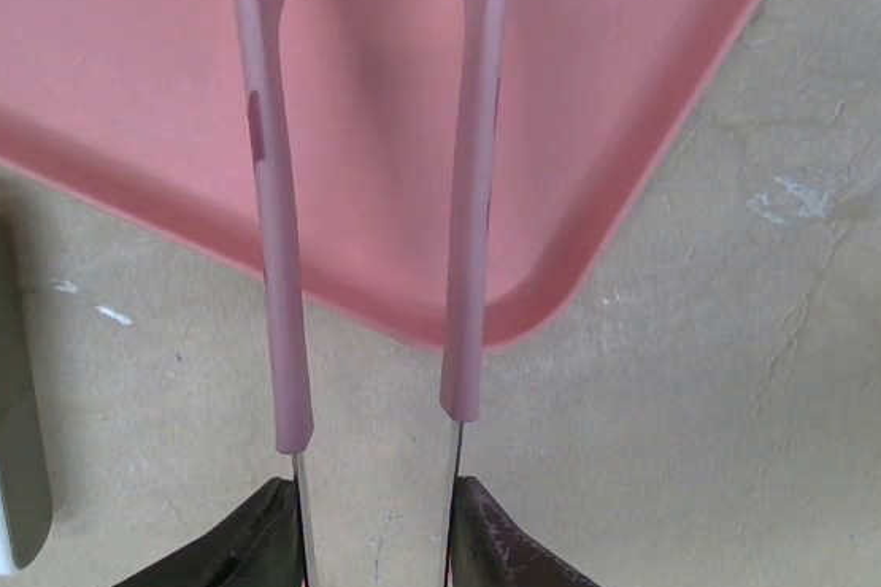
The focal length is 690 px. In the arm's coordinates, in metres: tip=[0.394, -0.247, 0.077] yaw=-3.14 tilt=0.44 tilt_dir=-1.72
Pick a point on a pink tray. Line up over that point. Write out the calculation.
Pink tray: at (78, 83)
Going straight down, the gripper lands at: (372, 382)
Error right in the image ≈ -0.068 m
Error up in the image ≈ 0.082 m
Image right, in the arm's axes = (cos(yaw), sin(yaw)) = (cos(-3.14), sin(-3.14)) = (-1.000, -0.002)
Image up, in the arm's axes = (-sin(yaw), cos(yaw)) = (0.002, -1.000)
Move = error right · image right + error up · image up = -0.068 · (-1.000, -0.002) + 0.082 · (0.002, -1.000) = (0.068, -0.082) m
New position = tip + move = (0.394, -0.247) + (0.068, -0.082) = (0.462, -0.329) m
Distance to move = √(0.068² + (-0.082)²) = 0.107 m
Lined up before the move (within 0.02 m)? 0.107 ≥ 0.02, so no
